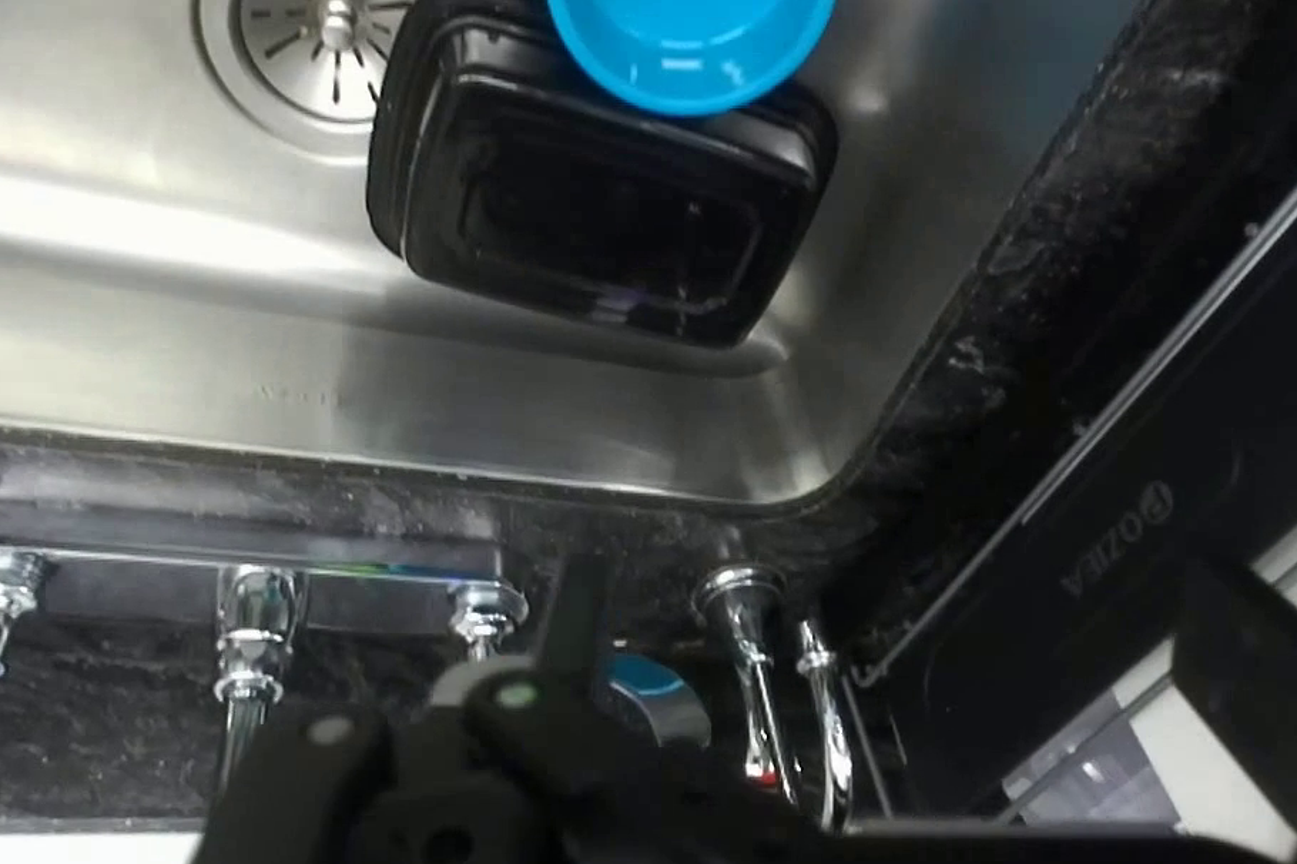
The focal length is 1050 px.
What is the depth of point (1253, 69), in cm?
36.9
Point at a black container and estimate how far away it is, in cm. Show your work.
Pixel: (565, 203)
Edge pixels: (379, 100), (795, 249)
Span in pixels = √((795 - 379)² + (249 - 100)²) = 442 px
True span ≈ 20.4 cm
Distance = focal length · true span / span in pixels = 1050 · 20.4 / 442 = 48.5 cm
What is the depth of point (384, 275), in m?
0.547
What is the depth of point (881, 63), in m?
0.496
